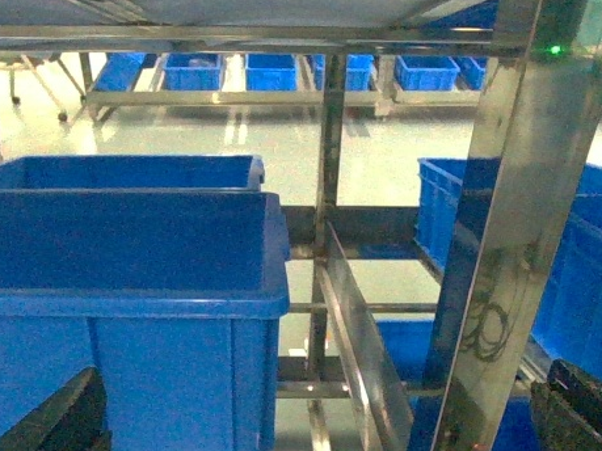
Q: What's the distance from my viewpoint to the spot at (492, 420)?
[A] 43.2 cm
[B] 30.8 cm
A: [B]
Q: What's the z-distance of the spot at (155, 319) from the camera?
[A] 67.0 cm
[B] 36.9 cm
A: [B]
Q: i need the depth for the spot at (390, 422)
[A] 108.2 cm
[B] 50.4 cm
[C] 23.5 cm
A: [B]
Q: Depth to the spot at (425, 184), please.
[A] 51.3 cm
[B] 202.4 cm
[C] 101.9 cm
A: [C]
